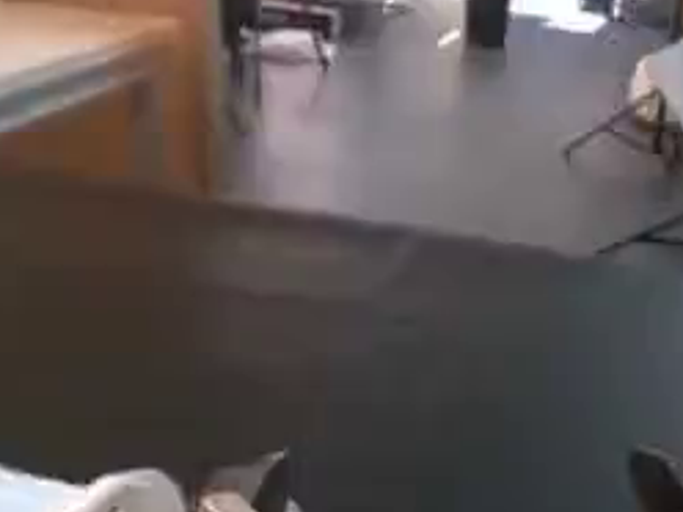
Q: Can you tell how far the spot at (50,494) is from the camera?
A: About 12.9 inches.
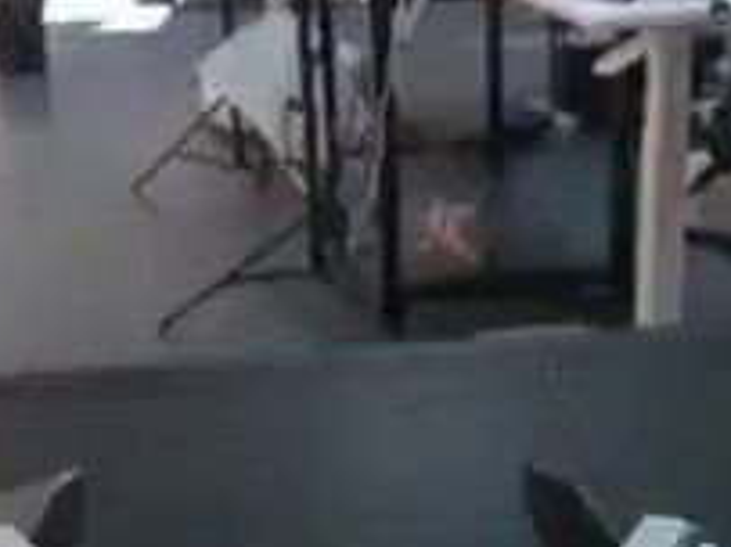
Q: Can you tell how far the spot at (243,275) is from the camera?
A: About 107.5 inches.
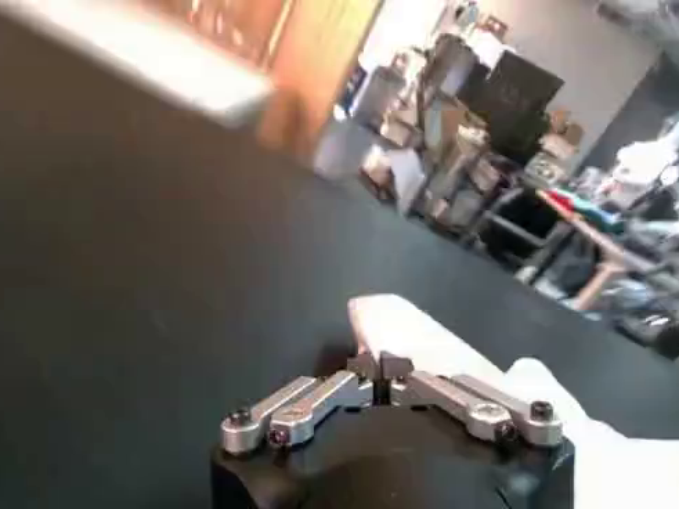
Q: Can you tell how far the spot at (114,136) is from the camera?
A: About 15.5 inches.
